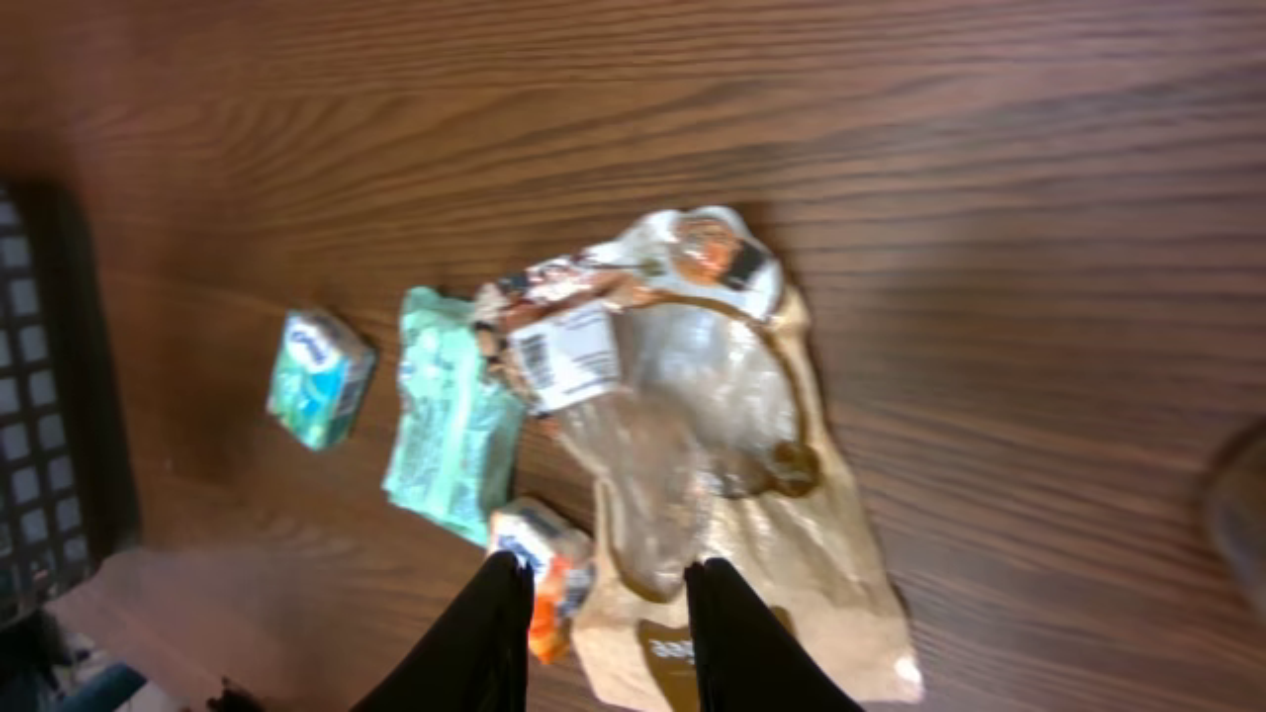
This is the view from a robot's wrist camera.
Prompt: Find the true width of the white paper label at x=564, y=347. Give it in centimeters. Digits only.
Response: 4.3

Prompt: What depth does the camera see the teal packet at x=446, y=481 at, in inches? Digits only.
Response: 13.0

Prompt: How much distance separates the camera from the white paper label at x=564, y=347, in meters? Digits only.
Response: 0.275

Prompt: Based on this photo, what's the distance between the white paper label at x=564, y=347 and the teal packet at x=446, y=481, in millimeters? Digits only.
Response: 110

